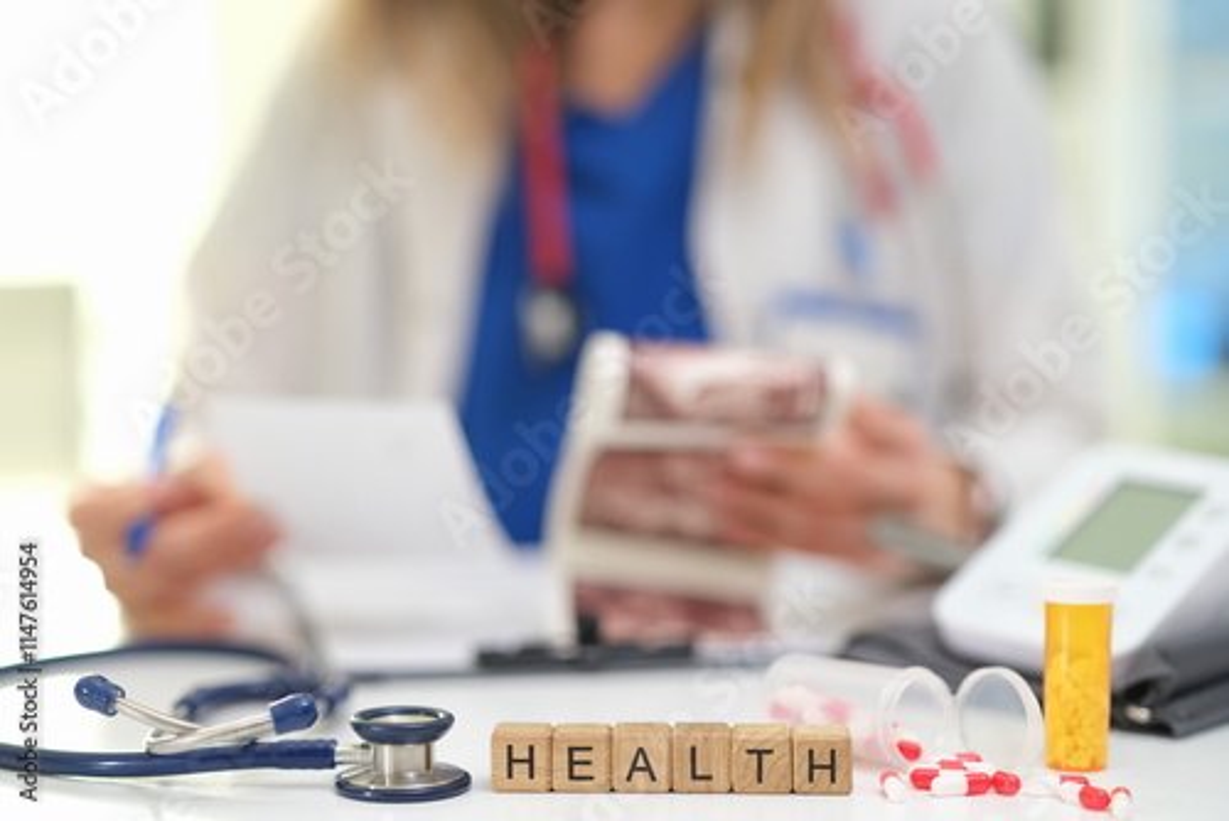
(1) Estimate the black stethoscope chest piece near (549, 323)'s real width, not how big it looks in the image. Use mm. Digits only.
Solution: 39
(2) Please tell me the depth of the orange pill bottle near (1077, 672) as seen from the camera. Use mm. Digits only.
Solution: 1013
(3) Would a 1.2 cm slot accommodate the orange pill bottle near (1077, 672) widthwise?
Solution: No.
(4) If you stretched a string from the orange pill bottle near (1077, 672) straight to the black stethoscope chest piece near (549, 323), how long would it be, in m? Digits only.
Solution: 0.687
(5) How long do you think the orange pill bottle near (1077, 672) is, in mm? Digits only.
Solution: 78
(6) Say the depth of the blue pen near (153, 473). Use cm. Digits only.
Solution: 144.5
